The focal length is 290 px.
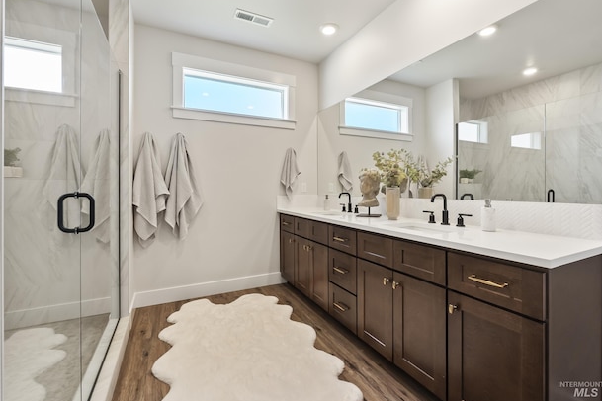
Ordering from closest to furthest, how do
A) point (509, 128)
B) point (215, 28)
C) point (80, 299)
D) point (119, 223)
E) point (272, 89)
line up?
point (80, 299), point (509, 128), point (119, 223), point (215, 28), point (272, 89)

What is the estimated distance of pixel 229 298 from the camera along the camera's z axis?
293 centimetres

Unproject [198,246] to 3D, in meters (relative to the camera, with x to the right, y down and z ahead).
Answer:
(-1.07, 0.48, 2.99)

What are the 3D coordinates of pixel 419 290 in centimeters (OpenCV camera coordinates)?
(62, 47, 150)

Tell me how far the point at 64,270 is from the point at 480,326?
1783mm

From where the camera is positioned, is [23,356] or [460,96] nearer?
[23,356]

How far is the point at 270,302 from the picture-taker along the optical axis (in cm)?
276

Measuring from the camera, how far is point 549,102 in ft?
4.90

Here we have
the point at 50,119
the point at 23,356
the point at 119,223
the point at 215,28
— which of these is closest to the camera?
the point at 23,356

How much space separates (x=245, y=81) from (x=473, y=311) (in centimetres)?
302

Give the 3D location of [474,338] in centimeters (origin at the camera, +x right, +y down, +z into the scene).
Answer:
(74, 59, 124)

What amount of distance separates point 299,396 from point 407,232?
103 centimetres

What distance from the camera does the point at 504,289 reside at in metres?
1.13

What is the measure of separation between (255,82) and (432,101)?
195 centimetres

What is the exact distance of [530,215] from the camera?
160 centimetres

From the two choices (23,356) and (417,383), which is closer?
(23,356)

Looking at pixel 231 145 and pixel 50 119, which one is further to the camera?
pixel 231 145

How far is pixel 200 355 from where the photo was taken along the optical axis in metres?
1.89

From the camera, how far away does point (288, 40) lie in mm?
3026

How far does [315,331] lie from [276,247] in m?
1.31

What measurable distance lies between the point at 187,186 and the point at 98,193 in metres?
1.11

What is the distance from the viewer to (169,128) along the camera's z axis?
2.85 metres

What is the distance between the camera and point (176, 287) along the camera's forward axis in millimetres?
2884
